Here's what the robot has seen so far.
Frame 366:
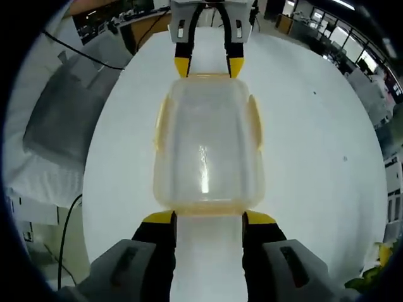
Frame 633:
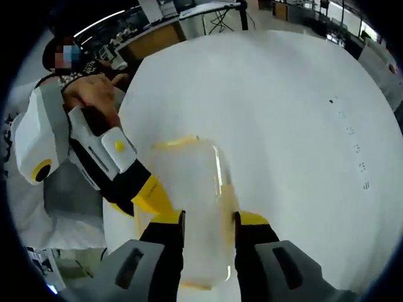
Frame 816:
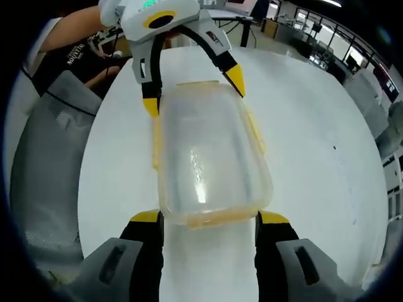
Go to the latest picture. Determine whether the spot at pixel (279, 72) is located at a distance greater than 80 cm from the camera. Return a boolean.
False
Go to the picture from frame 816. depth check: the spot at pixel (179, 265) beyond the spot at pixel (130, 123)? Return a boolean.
False
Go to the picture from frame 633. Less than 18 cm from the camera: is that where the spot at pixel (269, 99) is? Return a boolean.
False
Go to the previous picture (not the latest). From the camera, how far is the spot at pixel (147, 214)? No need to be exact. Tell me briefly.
Approximately 21 cm.
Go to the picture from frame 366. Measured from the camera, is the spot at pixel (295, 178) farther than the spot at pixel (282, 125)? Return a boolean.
False
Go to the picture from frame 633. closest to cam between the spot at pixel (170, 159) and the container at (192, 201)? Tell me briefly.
The closer one is the container at (192, 201).
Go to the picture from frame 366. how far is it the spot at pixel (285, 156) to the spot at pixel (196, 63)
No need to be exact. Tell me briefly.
Best guess: 31 cm.
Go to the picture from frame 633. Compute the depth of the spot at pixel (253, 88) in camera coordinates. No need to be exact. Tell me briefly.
Roughly 25 cm from the viewpoint.
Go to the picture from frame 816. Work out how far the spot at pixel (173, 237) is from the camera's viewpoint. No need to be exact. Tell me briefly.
I'd say 15 cm.
